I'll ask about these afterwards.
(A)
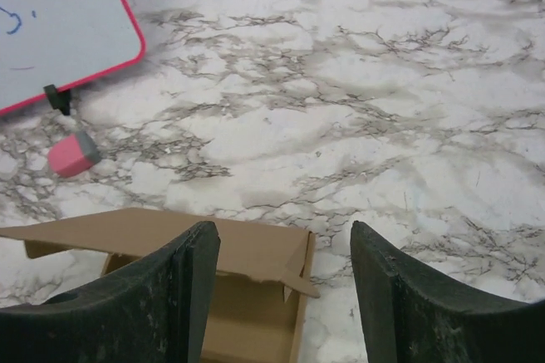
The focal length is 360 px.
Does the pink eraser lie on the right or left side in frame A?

left

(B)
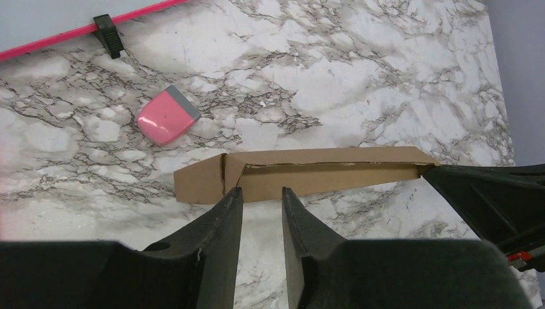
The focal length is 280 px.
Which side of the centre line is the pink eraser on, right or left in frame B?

left

